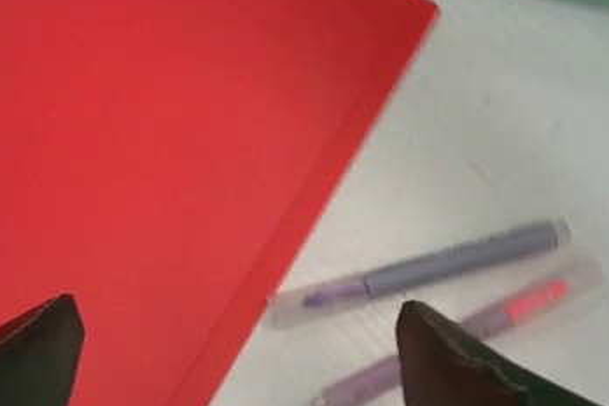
When shrinking the frame from the right edge only, which survives the crop longest, the pen at (532, 238) or the red folder at (97, 84)?
=> the red folder
If the red folder at (97, 84) is nudged a bit to the right in the camera view, does the horizontal gap between it and the pen at (532, 238) shrink?
=> yes
